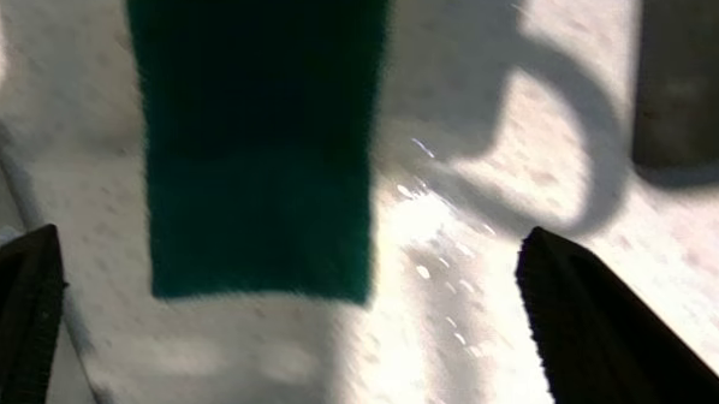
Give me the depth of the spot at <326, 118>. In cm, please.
~19.3 centimetres
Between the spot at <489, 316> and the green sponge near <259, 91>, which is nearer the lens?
The green sponge near <259, 91>
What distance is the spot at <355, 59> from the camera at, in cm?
~18.8 centimetres
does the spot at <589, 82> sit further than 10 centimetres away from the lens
Yes
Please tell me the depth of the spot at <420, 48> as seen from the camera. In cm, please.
~19.4 centimetres
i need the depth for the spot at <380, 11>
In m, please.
~0.184 metres
